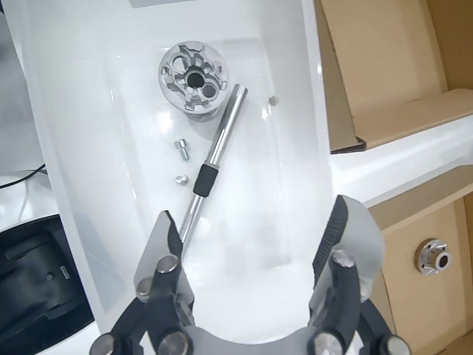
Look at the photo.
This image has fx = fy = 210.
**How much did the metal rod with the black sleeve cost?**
Can't tell from the photo.

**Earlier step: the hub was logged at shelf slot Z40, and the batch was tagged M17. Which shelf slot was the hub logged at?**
Z40

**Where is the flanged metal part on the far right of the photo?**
It is inside a cardboard box beside the white bin.

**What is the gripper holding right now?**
Nothing, it is open.

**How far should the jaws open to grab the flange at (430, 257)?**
5.3 cm.

